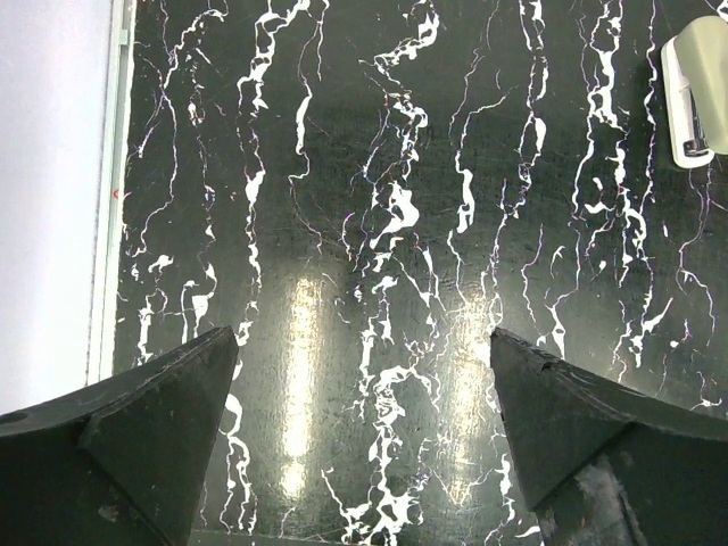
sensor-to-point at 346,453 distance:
38 centimeters
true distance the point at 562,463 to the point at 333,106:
34 centimeters
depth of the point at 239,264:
37 centimeters
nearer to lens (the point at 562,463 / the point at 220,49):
The point at 562,463
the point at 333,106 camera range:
37 centimeters
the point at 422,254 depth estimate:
37 centimeters
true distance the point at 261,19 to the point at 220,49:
4 centimeters
